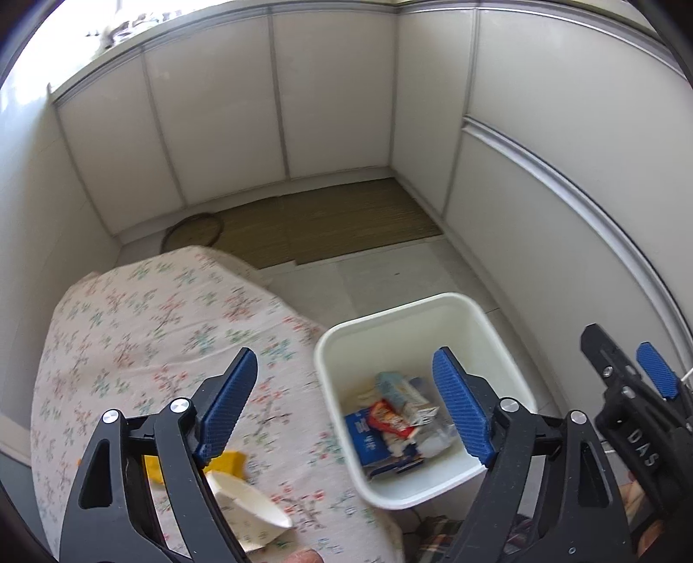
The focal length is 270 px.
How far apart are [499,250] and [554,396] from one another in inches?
14.73

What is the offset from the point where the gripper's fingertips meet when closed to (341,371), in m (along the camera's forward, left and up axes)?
(0.243, 0.007, -0.093)

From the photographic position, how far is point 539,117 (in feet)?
1.009

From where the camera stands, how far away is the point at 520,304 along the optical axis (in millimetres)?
504

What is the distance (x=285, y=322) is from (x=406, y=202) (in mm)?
770

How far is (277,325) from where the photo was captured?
0.326 metres

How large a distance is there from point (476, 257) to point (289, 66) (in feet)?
2.560

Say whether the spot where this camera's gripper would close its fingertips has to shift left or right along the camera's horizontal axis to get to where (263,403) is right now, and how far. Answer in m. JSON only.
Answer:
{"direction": "left", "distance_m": 0.089}

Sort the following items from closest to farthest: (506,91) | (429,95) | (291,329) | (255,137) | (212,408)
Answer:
(212,408), (291,329), (506,91), (429,95), (255,137)

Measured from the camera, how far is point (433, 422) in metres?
0.406

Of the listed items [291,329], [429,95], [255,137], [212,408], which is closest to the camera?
[212,408]

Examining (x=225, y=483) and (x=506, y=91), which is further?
(x=506, y=91)

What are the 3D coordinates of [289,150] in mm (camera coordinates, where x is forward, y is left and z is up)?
(826, 194, 459)

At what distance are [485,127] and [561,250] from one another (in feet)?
1.008

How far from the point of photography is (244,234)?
843 millimetres

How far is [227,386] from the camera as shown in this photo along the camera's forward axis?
0.079 m

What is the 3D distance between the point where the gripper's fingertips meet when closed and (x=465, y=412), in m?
0.069

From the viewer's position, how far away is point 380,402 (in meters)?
0.405

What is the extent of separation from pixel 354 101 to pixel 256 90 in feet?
1.070

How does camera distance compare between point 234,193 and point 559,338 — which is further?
point 234,193

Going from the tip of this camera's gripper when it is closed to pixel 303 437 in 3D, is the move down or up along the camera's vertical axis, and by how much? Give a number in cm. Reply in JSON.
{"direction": "down", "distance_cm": 11.9}

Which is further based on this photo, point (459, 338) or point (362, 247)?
point (362, 247)

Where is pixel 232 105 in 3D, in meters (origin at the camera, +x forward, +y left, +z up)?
(0.637, 0.351, 0.553)

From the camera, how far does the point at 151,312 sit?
1.070ft

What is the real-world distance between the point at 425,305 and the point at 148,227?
1.065 meters

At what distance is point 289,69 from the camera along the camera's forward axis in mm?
606

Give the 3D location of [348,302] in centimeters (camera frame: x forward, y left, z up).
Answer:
(66.8, -0.5, -4.7)
